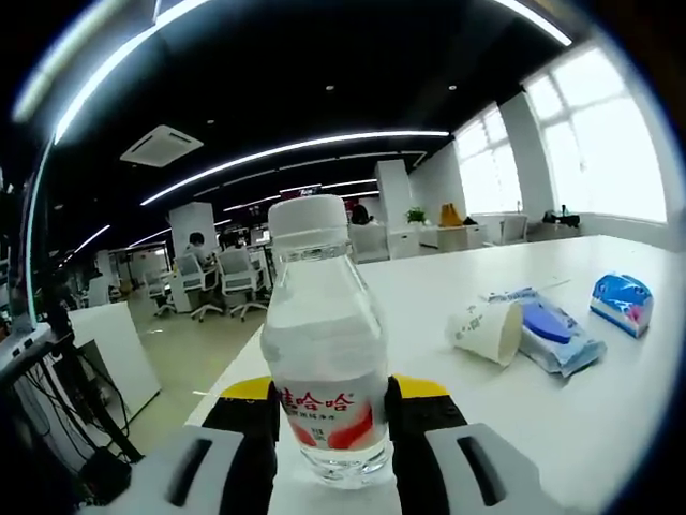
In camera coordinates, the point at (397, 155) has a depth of 4.7 meters.
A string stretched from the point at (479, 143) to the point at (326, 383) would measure 4.4 meters.
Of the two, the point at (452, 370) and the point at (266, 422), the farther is the point at (452, 370).
